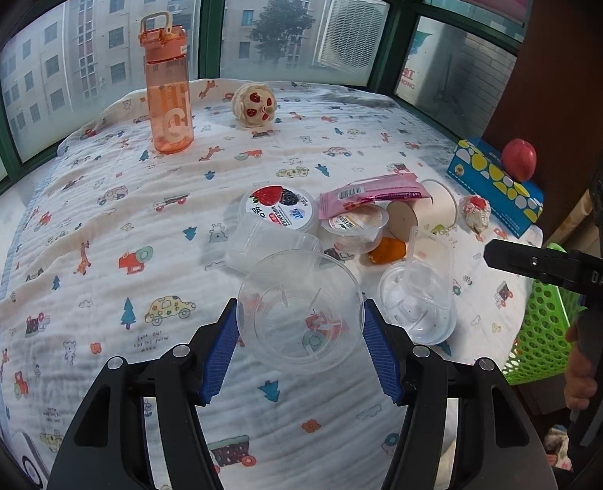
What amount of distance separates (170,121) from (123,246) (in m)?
0.21

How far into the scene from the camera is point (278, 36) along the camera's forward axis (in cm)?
46.8

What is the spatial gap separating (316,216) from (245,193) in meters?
0.09

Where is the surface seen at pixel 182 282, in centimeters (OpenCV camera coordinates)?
(-11.5, 3.7, 20.9)

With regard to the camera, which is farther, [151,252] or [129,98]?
[129,98]

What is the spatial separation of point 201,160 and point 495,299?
47.8cm

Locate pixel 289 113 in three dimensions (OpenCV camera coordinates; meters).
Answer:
(-0.029, -0.299, 0.488)

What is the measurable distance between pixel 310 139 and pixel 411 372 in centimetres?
42.4

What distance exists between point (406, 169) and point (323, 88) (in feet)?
1.38

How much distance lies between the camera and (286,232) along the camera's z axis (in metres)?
0.24

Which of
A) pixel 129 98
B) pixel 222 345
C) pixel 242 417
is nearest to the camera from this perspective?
pixel 222 345

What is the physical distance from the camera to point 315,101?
570 mm

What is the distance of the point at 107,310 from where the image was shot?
172 mm

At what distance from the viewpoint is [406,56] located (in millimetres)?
624

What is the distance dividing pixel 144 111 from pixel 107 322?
49.1 cm

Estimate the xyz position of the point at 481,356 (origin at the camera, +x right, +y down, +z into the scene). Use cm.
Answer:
(19.9, 12.5, 18.9)

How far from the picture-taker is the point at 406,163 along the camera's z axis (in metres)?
0.42

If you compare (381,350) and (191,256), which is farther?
(191,256)

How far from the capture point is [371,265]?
0.833ft

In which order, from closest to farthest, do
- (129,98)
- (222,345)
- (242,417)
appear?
(222,345), (242,417), (129,98)

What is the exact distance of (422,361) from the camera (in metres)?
0.07

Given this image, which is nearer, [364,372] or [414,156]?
[364,372]

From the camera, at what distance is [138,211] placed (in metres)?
0.25
